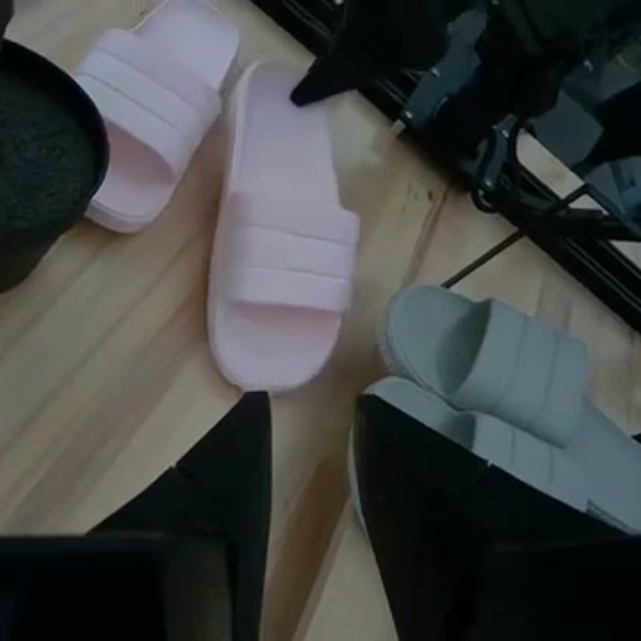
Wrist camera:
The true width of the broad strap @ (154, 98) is 9.0 centimeters.
